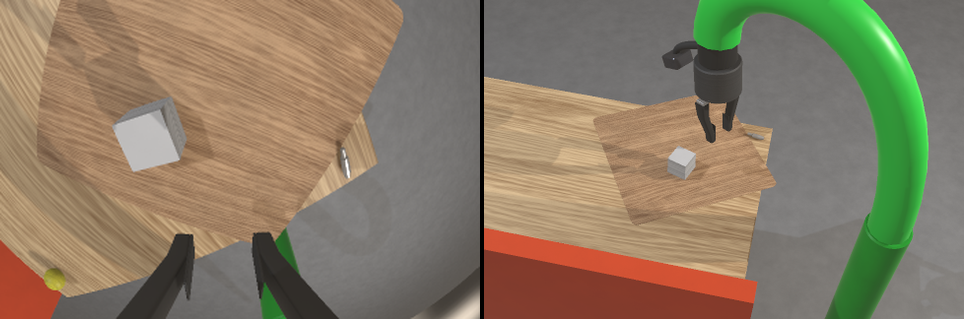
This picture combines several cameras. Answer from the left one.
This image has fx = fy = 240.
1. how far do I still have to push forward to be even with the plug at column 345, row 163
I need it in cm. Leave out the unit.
8.3
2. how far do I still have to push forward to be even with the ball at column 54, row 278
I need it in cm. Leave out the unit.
9.2
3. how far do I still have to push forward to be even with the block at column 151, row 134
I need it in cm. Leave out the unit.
4.7
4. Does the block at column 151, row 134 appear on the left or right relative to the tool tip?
left
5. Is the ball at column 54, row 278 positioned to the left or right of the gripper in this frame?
left
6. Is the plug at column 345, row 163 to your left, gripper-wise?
No
